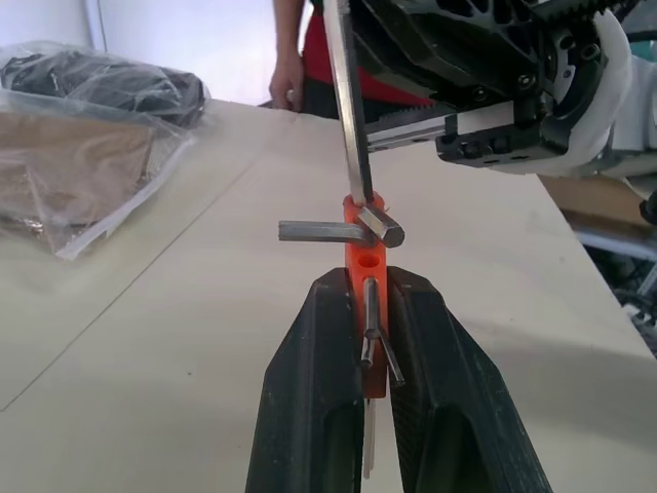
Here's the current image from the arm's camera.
1. Looking at this photo, what's the depth of the holder located at (368, 262)? No need to be exact.
Somewhere near 8 cm.
2. quick check: the person located at (298, 62) or pixel (331, 234) closer to cam?
Pixel (331, 234) is the nearer one.
3. pixel (220, 119) or pixel (172, 207) nearer to camera
Closer: pixel (172, 207)
